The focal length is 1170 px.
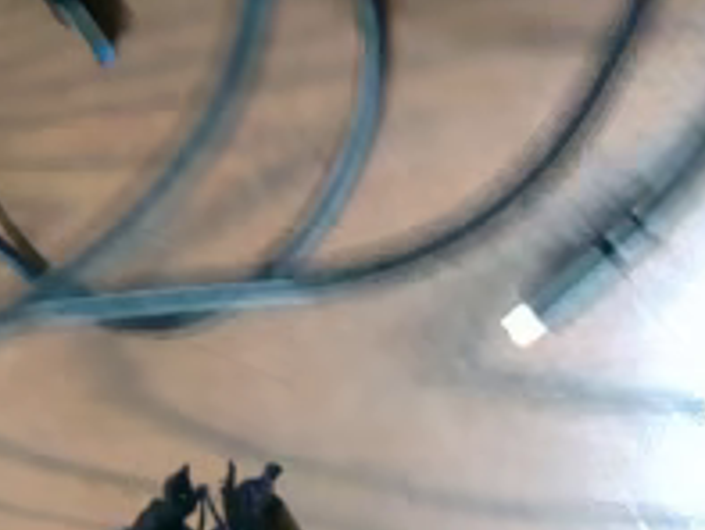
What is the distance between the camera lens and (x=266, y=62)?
23.7 cm

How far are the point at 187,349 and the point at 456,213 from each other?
0.082 m

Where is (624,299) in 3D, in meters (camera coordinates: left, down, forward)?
(-0.046, 0.005, 0.212)

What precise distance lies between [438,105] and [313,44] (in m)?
0.029

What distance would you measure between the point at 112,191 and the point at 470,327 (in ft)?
0.306

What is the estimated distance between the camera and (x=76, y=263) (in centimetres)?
28.5

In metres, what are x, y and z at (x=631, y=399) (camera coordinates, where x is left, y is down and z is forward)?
(-0.048, 0.023, 0.218)

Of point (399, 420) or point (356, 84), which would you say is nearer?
point (356, 84)

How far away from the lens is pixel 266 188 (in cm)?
24.7

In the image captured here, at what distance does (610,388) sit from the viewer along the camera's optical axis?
0.220 metres

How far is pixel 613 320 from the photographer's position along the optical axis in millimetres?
215

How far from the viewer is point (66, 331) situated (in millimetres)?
295

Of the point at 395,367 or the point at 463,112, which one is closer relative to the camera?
the point at 463,112

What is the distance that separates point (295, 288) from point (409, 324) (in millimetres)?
28

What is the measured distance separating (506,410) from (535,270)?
30mm

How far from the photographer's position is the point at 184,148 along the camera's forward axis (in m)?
0.256

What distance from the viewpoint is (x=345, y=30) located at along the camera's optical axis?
22.4 cm

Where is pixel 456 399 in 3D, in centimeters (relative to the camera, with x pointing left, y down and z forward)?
(-1.9, 2.6, 23.8)

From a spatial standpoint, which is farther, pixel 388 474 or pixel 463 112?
pixel 388 474

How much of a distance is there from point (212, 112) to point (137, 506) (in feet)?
0.367

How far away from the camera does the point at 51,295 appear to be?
0.963 ft
